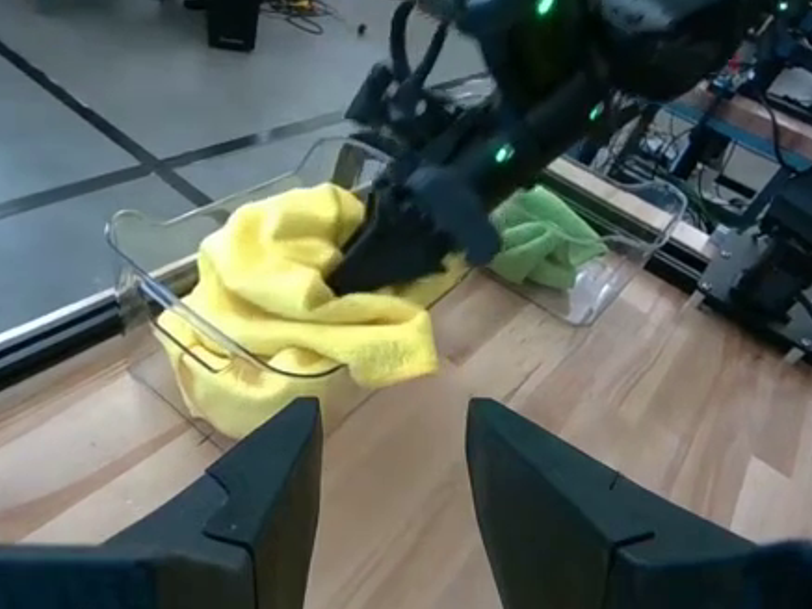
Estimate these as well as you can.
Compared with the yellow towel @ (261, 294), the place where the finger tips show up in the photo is lower.
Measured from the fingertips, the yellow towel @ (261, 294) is 0.237 meters away.
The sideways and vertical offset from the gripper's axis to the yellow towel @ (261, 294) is 0.058 meters left and 0.043 meters down.
